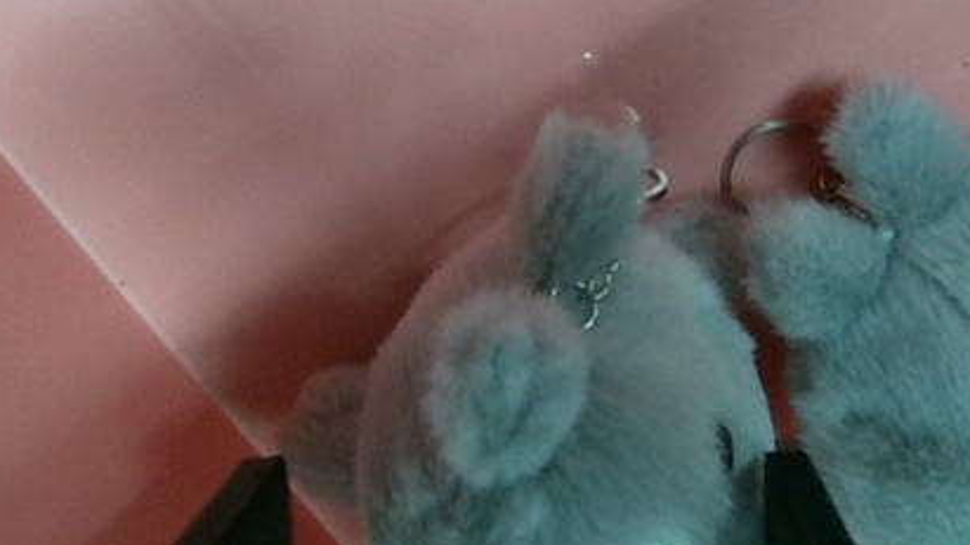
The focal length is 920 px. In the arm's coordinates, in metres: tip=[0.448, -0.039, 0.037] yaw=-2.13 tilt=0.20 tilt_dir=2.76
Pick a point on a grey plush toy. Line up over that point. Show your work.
Grey plush toy: pixel (510, 359)
Going straight down, the gripper lands at: (525, 479)
Offset right in the image: about 0.001 m
Offset up in the image: about 0.051 m
Image right, in the arm's axes = (cos(yaw), sin(yaw)) = (cos(-2.13), sin(-2.13)) = (-0.531, -0.848)
Image up, in the arm's axes = (-sin(yaw), cos(yaw)) = (0.848, -0.531)
Move = offset right * image right + offset up * image up = 0.001 * (-0.531, -0.848) + 0.051 * (0.848, -0.531) = (0.043, -0.028) m
Target = tip + move = (0.448, -0.039) + (0.043, -0.028) = (0.491, -0.067) m
Length of the move = sqrt(0.043^2 + (-0.028)^2) = 0.051 m
Lined up already (within 0.02 m)? 0.051 >= 0.02, so no
